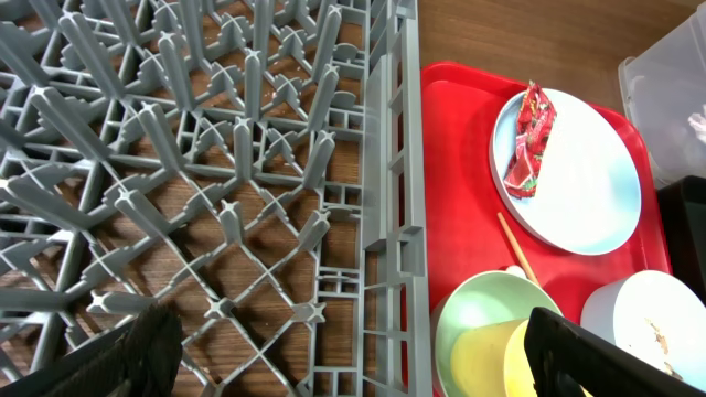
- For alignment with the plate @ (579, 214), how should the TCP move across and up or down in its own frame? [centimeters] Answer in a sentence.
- The in-plane displacement from the gripper axis to the plate @ (579, 214) amounts to 23.7 cm right and 10.6 cm down.
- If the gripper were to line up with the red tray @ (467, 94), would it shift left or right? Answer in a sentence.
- To bring the tool in line with the red tray @ (467, 94), nudge it right.
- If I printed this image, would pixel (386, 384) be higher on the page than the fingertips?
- No.
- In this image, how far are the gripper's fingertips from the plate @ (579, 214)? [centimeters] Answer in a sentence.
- From the end effector fingertips to the plate @ (579, 214) it is 36.6 cm.
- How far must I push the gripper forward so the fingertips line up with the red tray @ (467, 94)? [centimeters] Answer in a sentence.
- Measured along the approach axis, the fingertips are short of the red tray @ (467, 94) by 32.7 cm.
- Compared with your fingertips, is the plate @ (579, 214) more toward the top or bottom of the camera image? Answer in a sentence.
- The plate @ (579, 214) is nearer the top of the camera image than the fingertips.
